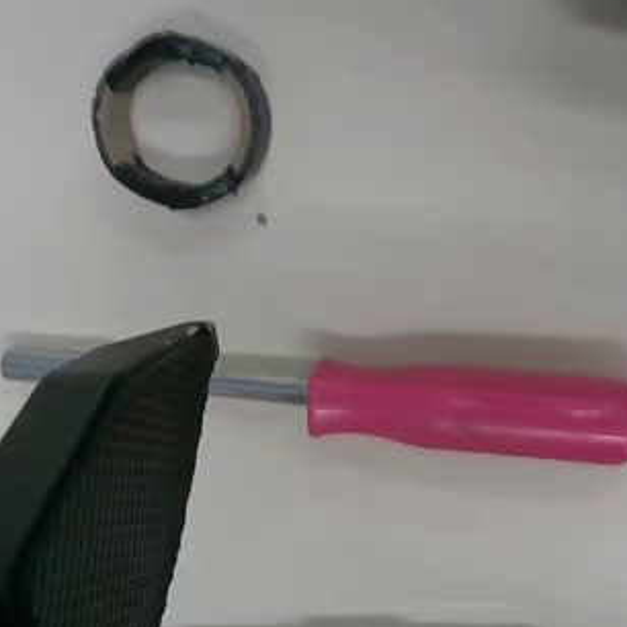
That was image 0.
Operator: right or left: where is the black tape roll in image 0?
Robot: Left
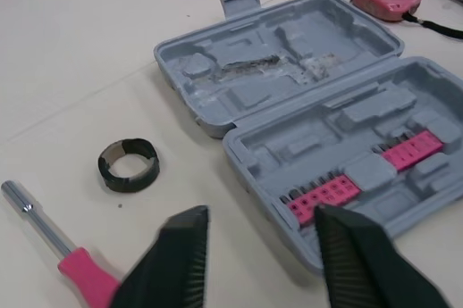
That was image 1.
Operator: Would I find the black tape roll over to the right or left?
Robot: Left
